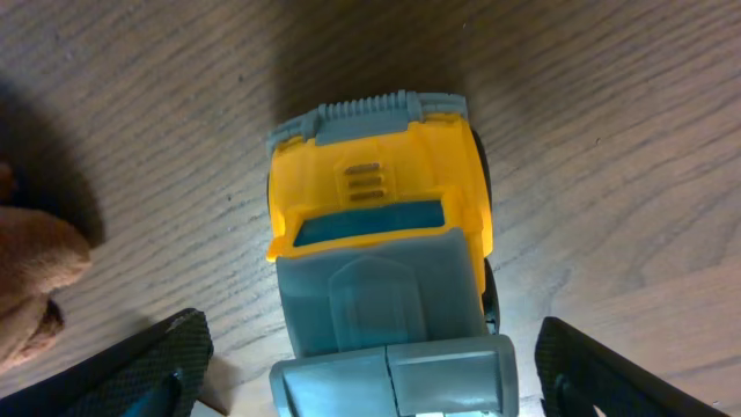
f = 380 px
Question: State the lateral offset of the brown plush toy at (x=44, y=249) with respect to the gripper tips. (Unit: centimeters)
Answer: 10.9 centimeters left or so.

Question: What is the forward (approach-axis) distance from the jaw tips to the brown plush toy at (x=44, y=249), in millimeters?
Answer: That'd be 36 millimeters.

